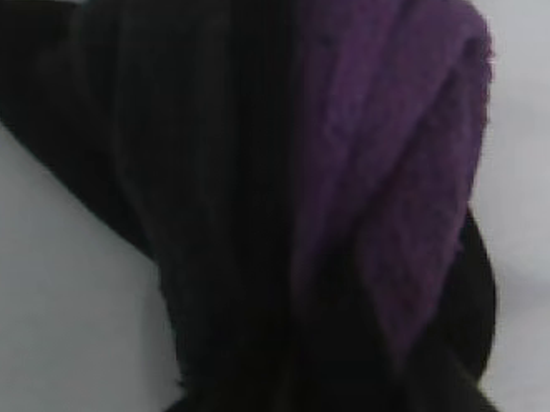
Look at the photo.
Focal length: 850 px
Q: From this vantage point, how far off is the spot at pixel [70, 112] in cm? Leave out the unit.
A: 14
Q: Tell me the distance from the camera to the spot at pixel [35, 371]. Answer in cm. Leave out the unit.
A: 16
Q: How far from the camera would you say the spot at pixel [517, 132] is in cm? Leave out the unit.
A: 14
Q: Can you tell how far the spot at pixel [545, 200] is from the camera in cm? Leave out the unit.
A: 14
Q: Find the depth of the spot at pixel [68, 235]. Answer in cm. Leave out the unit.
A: 15
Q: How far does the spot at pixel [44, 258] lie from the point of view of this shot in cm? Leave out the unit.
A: 15
